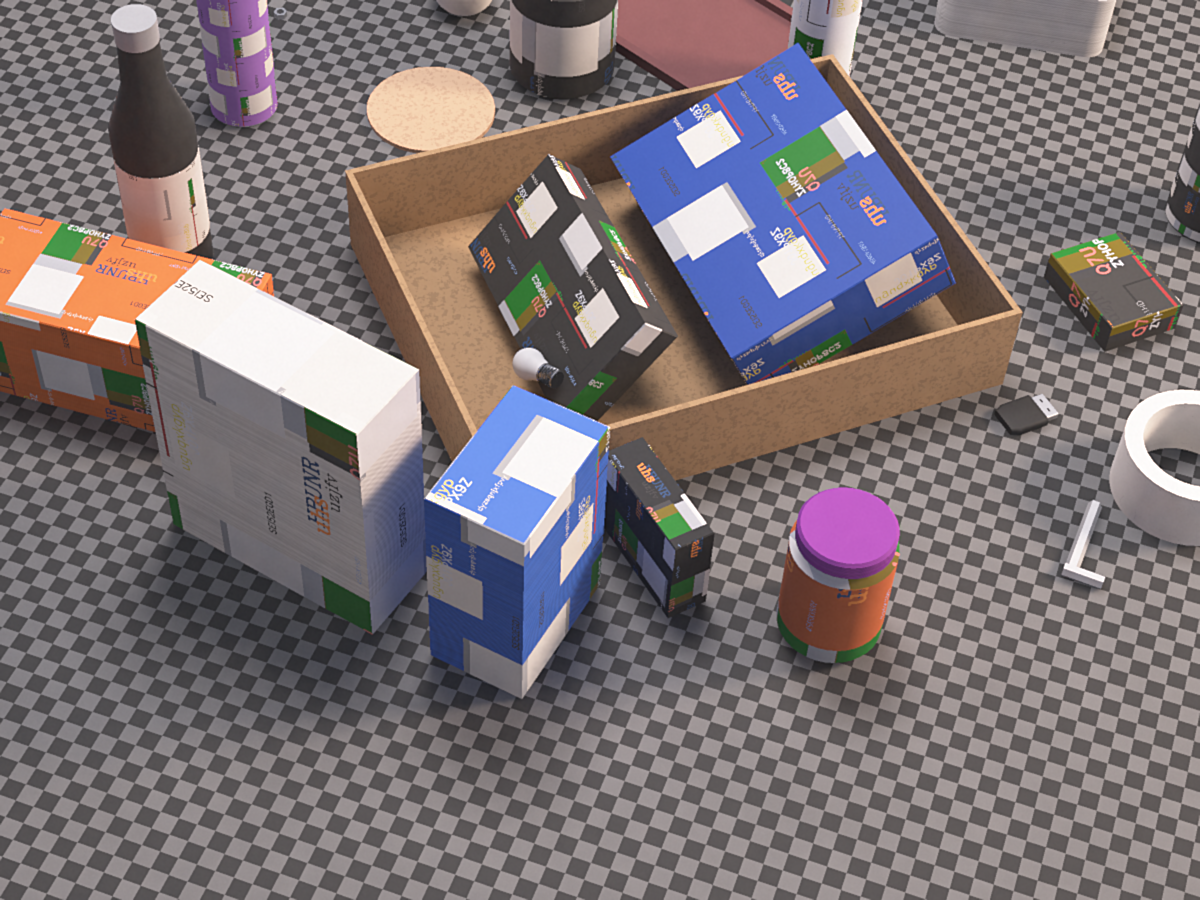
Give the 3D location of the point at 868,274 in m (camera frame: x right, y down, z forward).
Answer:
(0.185, -0.121, 1.435)

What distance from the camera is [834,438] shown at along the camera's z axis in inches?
58.07

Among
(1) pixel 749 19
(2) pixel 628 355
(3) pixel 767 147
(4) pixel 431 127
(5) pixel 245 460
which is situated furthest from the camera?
(1) pixel 749 19

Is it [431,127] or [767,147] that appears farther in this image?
[431,127]

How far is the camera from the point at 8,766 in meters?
1.28

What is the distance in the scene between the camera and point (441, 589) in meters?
1.28

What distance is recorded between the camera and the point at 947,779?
51.04 inches

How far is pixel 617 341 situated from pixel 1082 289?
37.1cm

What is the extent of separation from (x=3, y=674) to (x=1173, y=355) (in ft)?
2.82

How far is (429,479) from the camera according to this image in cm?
143.7

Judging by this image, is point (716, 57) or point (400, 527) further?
point (716, 57)

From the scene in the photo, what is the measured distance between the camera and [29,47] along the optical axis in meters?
1.72

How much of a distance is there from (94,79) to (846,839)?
0.89 metres

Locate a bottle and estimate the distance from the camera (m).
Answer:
(155,144), 1.434 m

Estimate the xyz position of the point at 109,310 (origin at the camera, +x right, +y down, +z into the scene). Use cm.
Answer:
(-33.2, -9.5, 140.9)

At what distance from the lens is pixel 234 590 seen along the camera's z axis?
4.492ft

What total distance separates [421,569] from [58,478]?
265 millimetres

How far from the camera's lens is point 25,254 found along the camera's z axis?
144.1cm
